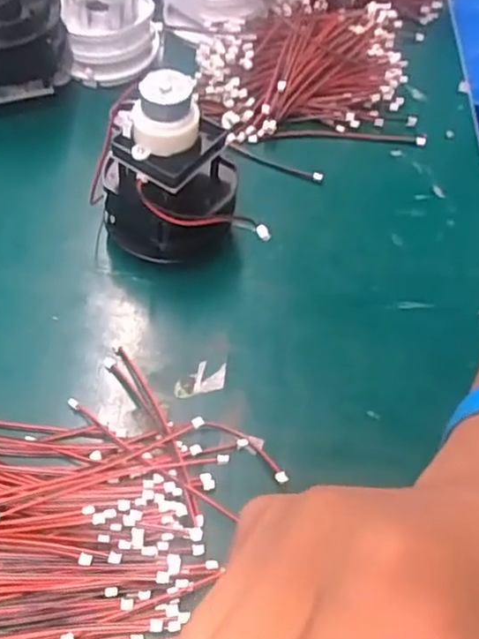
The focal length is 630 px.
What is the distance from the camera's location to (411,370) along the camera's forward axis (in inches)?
12.98

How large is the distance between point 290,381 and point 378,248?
0.10 m

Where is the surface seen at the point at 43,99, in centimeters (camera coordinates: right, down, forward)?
(-12.7, -13.7, 42.2)

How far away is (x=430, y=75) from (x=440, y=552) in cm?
40.8

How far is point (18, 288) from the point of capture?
339 millimetres

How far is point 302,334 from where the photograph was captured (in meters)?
0.33

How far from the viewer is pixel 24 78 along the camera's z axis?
0.40m

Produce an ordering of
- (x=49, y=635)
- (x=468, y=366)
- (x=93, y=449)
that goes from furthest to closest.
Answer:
(x=468, y=366)
(x=93, y=449)
(x=49, y=635)

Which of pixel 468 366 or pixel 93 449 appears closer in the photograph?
pixel 93 449

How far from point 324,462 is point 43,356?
150 mm

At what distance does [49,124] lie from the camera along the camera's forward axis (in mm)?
419

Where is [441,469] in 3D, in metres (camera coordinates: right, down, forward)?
(0.065, 0.049, 0.206)

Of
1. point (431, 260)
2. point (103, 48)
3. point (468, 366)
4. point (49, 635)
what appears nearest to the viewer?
point (49, 635)

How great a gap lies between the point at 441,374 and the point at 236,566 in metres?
0.21

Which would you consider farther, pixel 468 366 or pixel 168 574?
pixel 468 366

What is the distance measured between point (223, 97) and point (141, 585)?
304mm

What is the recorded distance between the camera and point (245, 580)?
0.13 metres

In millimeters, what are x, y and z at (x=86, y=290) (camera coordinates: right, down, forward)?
(-83, -14, 343)

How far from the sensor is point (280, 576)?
0.13 m

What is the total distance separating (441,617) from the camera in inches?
4.40

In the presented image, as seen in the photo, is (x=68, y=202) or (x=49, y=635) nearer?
(x=49, y=635)

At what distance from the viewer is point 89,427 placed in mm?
290

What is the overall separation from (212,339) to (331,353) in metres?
0.06
